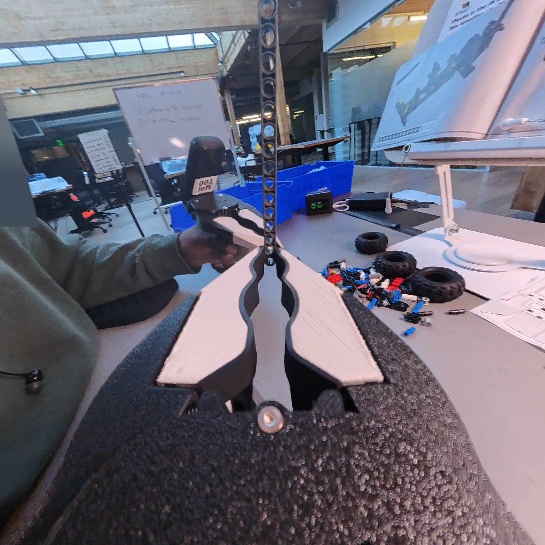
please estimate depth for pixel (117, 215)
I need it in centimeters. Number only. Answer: 491.2
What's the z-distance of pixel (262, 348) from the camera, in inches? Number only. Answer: 10.6
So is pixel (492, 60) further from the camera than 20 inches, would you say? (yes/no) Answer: No
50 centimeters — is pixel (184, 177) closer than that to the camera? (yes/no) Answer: Yes
